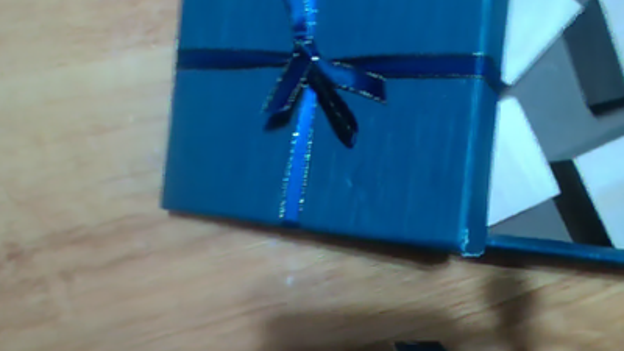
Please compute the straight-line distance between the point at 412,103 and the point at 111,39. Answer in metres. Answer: 0.170 metres.
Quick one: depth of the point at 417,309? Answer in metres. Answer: 0.377 metres.
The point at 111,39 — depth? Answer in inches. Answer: 14.5 inches.
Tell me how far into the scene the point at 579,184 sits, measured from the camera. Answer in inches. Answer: 13.2 inches.
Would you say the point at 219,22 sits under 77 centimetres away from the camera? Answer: Yes.
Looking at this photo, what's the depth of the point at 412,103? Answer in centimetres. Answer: 29.2 centimetres.
